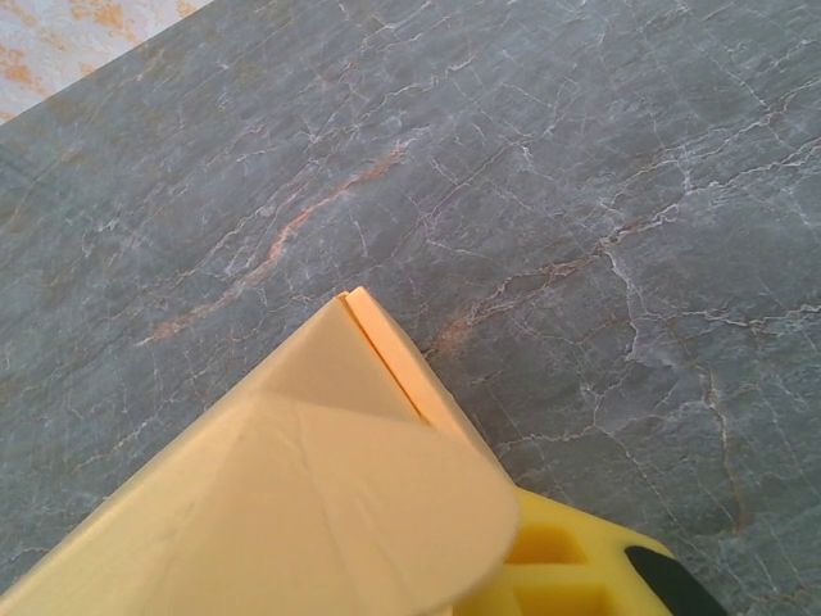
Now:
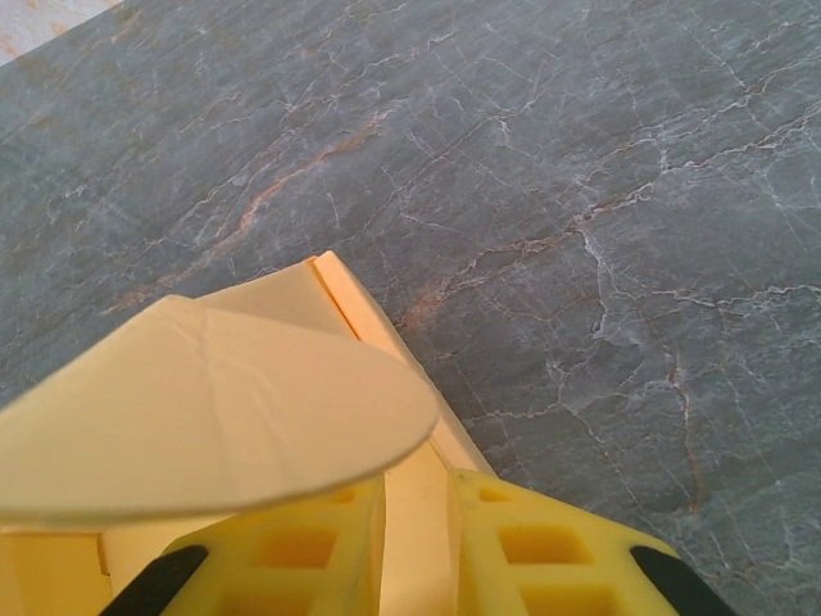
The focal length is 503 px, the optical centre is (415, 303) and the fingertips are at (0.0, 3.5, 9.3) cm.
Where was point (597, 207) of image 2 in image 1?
[622, 229]
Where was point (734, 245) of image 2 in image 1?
[763, 264]
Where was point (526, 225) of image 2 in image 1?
[553, 248]
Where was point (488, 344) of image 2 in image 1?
[520, 368]
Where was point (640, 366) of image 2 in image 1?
[675, 387]
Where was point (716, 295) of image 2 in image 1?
[748, 315]
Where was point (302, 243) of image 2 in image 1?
[330, 271]
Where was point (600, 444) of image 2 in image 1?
[639, 466]
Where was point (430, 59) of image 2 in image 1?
[449, 87]
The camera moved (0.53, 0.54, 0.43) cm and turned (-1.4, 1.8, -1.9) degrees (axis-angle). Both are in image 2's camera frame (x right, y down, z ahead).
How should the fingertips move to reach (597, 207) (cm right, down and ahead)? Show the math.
Same point in image 1: (622, 229)
Lens distortion: small
Without the rotation = (622, 229) rotated by (1.4, -1.8, 1.9) degrees = (607, 224)
Parallax in y = 224 − 207 = 17 px
Pixels from centre = 224 − 303 = -79 px
Depth = (focal length × move down − pixels from centre × move ahead) / parallax = (503 × 0.54 − (-79) × 0.43) / 17 = (271.62 − (-33.97)) / 17 = 305.59 / 17 = 18.0 cm
Right of the camera = (x − centre x) × depth / focal length = (597 − 415) × 18.0 / 503 = 6.5 cm
Down from the camera = (y − centre y) × depth / focal length = (207 − 303) × 18.0 / 503 = -3.4 cm
Offset = (right, down, depth) − fingertips = (6.5, -3.4, 18.0) − (0.0, 3.5, 9.3) = (6.5, -6.9, 8.7) cm
Between the fingers? no
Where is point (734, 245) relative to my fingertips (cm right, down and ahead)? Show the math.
Same point in image 1: (763, 264)
Lens distortion: small
Without the rotation = (763, 264) rotated by (1.4, -1.8, 1.9) degrees = (742, 264)
Parallax in y = 264 − 245 = 19 px
Pixels from centre = 264 − 303 = -39 px
Depth = (focal length × move down − pixels from centre × move ahead) / parallax = (503 × 0.54 − (-39) × 0.43) / 19 = (271.62 − (-16.77)) / 19 = 288.39 / 19 = 15.2 cm
Right of the camera = (x − centre x) × depth / focal length = (734 − 415) × 15.2 / 503 = 9.6 cm
Down from the camera = (y − centre y) × depth / focal length = (245 − 303) × 15.2 / 503 = -1.8 cm
Offset = (right, down, depth) − fingertips = (9.6, -1.8, 15.2) − (0.0, 3.5, 9.3) = (9.6, -5.3, 5.9) cm
Between the fingers? no
